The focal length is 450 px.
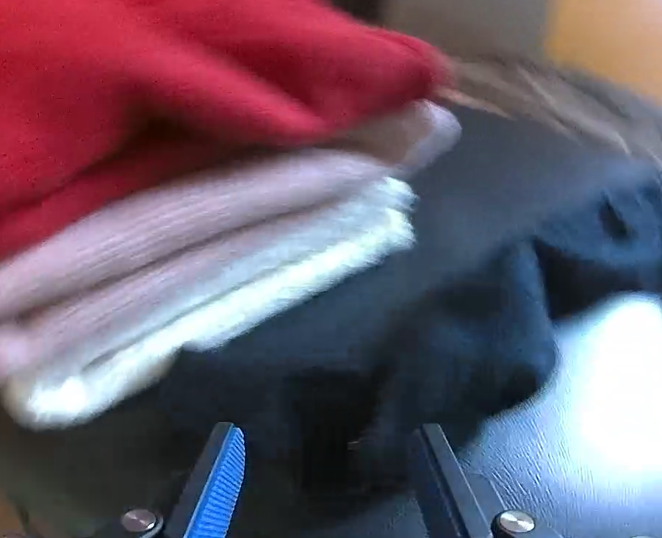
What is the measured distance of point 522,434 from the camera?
186mm

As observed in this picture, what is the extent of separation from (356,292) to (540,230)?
170mm

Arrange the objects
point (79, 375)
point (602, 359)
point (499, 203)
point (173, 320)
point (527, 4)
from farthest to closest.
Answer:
point (527, 4)
point (499, 203)
point (602, 359)
point (173, 320)
point (79, 375)

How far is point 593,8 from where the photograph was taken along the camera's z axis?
0.785 metres

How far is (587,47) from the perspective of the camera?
2.716 feet

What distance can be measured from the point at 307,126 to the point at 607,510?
20.9 centimetres

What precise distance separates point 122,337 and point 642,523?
246mm

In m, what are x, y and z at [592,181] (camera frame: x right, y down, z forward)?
(0.278, -0.098, 0.418)

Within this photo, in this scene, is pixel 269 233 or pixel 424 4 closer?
pixel 269 233

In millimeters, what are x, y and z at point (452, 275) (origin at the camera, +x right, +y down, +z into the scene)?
(73, 3, 265)

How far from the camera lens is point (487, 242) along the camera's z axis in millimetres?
298

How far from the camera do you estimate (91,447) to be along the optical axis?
6.46 inches

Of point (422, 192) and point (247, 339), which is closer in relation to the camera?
point (247, 339)

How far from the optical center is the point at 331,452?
6.76 inches

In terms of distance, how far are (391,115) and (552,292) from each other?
6.28 inches

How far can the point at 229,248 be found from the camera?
0.179m

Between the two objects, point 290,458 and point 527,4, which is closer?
point 290,458

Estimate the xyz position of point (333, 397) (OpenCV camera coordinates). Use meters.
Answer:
(0.001, 0.053, 0.181)

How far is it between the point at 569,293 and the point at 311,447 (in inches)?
7.81

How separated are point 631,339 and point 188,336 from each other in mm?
262

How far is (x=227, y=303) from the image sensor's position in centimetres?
19.8

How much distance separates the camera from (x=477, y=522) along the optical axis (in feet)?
0.227

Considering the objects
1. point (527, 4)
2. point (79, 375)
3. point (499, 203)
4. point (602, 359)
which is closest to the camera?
point (79, 375)
